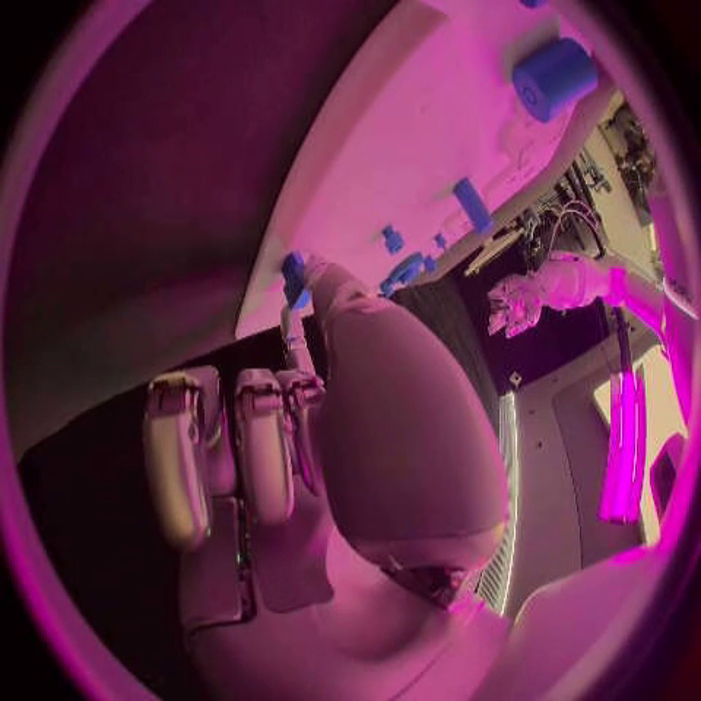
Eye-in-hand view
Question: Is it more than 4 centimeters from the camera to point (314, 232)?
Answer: yes

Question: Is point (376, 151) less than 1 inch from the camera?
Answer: no

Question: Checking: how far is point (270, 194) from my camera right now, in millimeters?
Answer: Around 78 millimeters.

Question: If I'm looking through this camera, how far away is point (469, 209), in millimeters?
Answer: I'd estimate 119 millimeters.

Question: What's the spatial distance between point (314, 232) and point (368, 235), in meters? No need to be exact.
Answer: My estimate is 0.05 meters.

